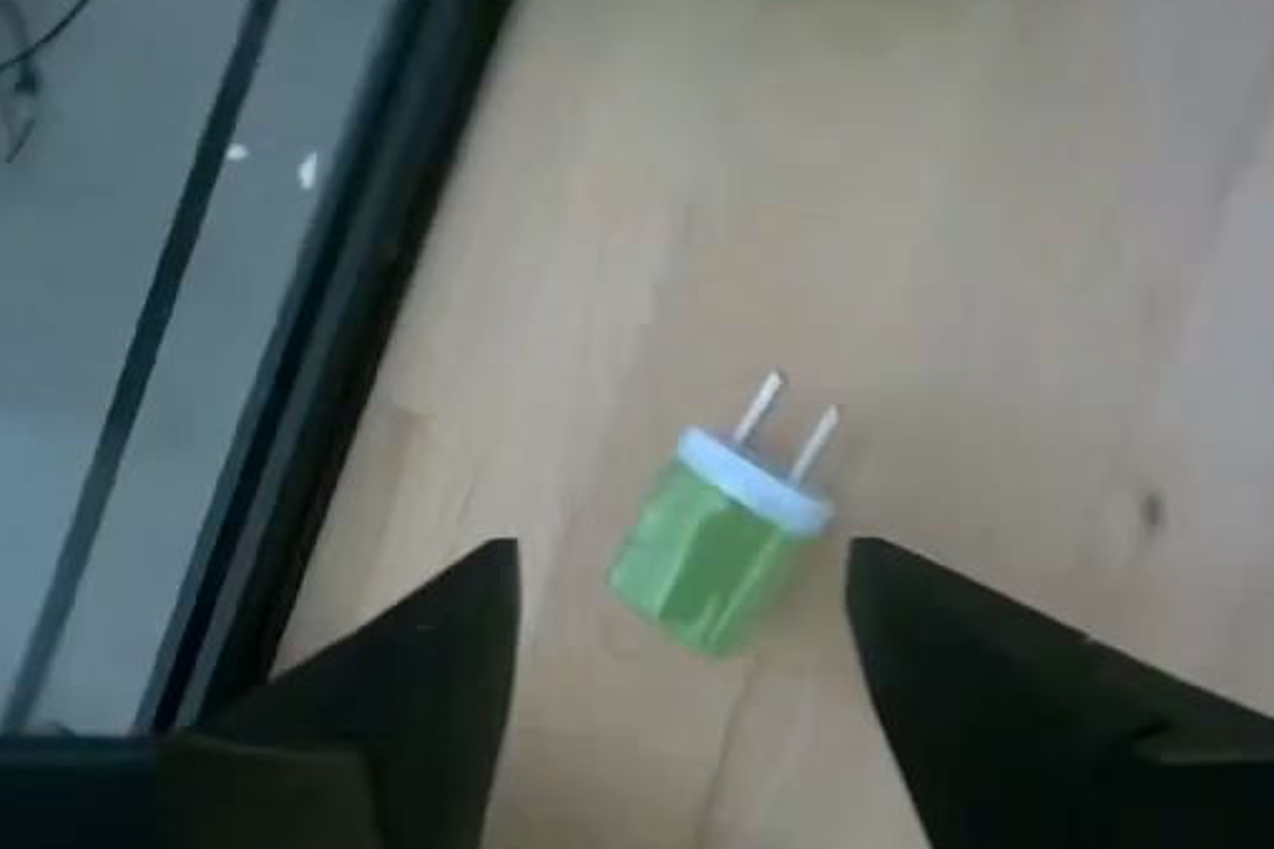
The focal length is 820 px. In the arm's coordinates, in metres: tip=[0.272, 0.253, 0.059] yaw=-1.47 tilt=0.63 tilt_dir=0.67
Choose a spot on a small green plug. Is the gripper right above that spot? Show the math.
Small green plug: pixel (712, 546)
Going straight down, the gripper lands at: (730, 564)
Gap right in the picture ≈ -0.003 m
Gap up in the picture ≈ 0.003 m
Picture right, in the arm's axes = (cos(yaw), sin(yaw)) = (cos(-1.47), sin(-1.47)) = (0.101, -0.995)
Picture up, in the arm's axes = (-sin(yaw), cos(yaw)) = (0.995, 0.101)
Move = gap right * picture right + gap up * picture up = -0.003 * (0.101, -0.995) + 0.003 * (0.995, 0.101) = (0.003, 0.003) m
Goal = tip + move = (0.272, 0.253) + (0.003, 0.003) = (0.275, 0.256) m
Length of the move = sqrt(0.003^2 + 0.003^2) = 0.004 m
Lined up (within 0.02 m)? 0.004 < 0.02, so yes
